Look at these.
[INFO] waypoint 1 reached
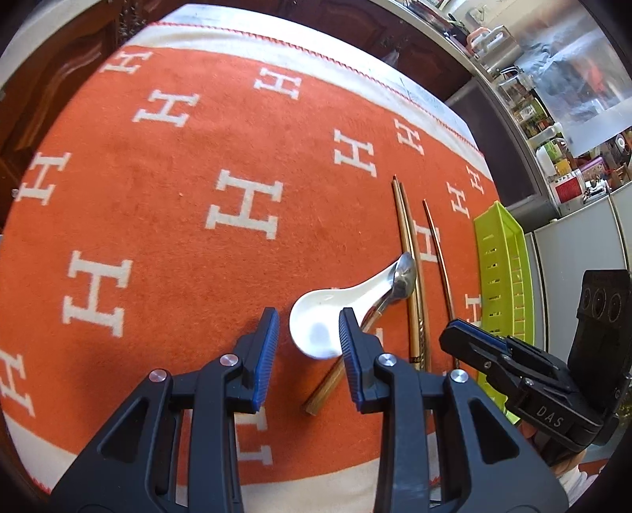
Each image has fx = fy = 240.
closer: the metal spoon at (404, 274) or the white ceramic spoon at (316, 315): The white ceramic spoon
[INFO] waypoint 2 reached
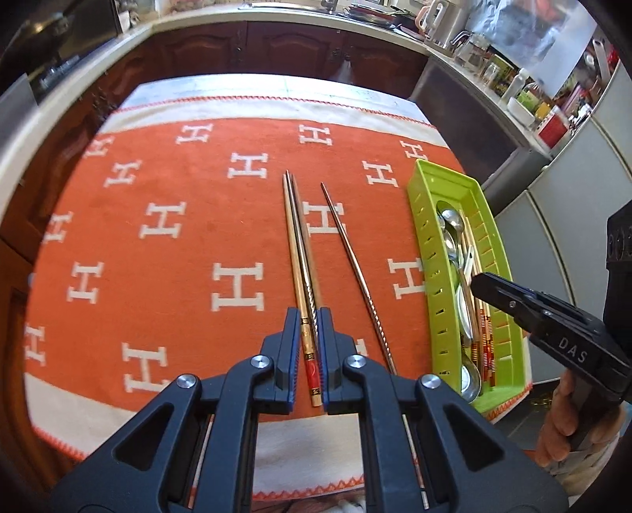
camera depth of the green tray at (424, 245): 25.5cm
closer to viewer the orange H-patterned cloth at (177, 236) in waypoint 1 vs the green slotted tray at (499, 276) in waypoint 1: The orange H-patterned cloth
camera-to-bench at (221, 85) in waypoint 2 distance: 37.7cm
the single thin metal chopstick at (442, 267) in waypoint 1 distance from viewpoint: 22.1cm
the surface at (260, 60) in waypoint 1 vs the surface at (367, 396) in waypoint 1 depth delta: 14.4cm
